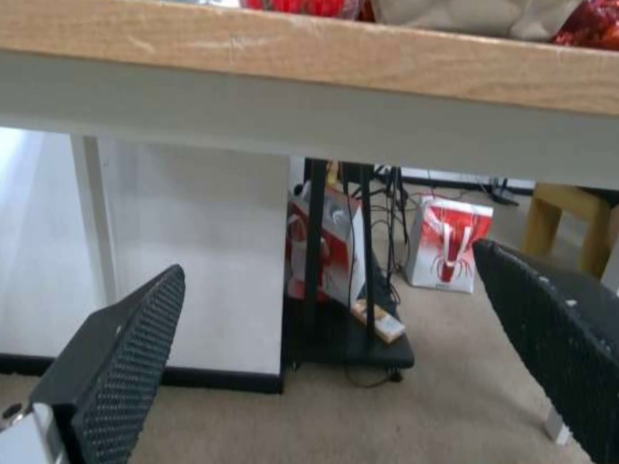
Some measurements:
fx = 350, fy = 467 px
Input: Between the spot at (494, 6) and the spot at (104, 210), how far is it? Use centimetres.
Output: 81.0 cm
Input: What's farther from the viewpoint: the spot at (104, 210) or the spot at (316, 5)?
Output: The spot at (104, 210)
Input: how far away is the spot at (232, 32) from the camera in this shot
Use centimetres.
Output: 15.0 cm
Input: Compute the depth of the spot at (560, 462) in camera coordinates. Use centimetres.
Output: 92.4 cm
